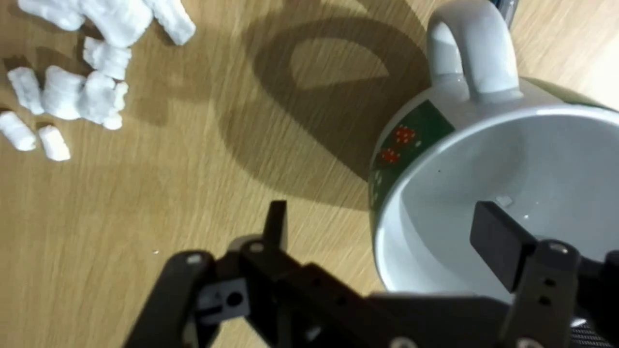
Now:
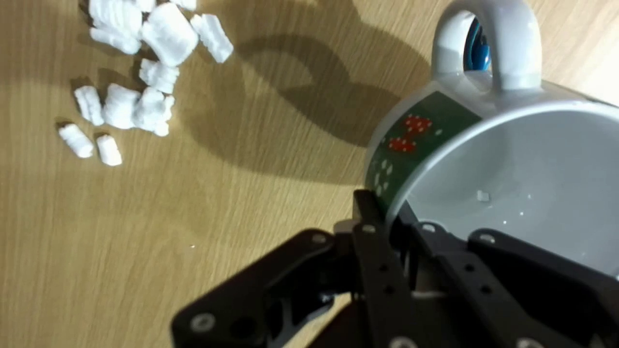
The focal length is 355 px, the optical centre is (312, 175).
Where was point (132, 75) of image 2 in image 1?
[76, 56]
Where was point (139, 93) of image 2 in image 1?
[84, 77]
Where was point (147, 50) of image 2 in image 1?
[92, 27]
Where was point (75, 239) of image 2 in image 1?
[23, 240]
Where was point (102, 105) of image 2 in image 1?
[41, 91]
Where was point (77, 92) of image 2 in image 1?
[11, 74]
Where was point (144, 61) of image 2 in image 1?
[88, 39]
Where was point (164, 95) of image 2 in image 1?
[115, 82]
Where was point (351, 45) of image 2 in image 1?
[338, 30]
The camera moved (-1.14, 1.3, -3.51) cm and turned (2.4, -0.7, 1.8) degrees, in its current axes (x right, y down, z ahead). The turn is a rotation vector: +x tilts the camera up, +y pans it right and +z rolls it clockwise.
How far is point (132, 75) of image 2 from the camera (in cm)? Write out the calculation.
In image 1: (76, 56)
Lens distortion: small
With the camera's turn undone = (76, 56) rotated by (-2.4, 0.7, -1.8) degrees = (82, 80)
Shift in x = 82 - 132 = -50 px
Pixels from centre = 82 - 312 = -230 px
Depth = (focal length * move right - pixels from centre * move ahead) / shift = (355 * (-1.14) - (-230) * (-3.51)) / (-50) = (-404.7 - 807.3) / (-50) = -1212 / (-50) = 24.2 cm
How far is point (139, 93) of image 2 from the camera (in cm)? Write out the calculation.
In image 1: (84, 77)
Lens distortion: small
With the camera's turn undone = (84, 77) rotated by (-2.4, 0.7, -1.8) degrees = (90, 100)
Shift in x = 90 - 139 = -49 px
Pixels from centre = 90 - 312 = -222 px
Depth = (focal length * move right - pixels from centre * move ahead) / shift = (355 * (-1.14) - (-222) * (-3.51)) / (-49) = (-404.7 - 779.22) / (-49) = -1183.92 / (-49) = 24.2 cm
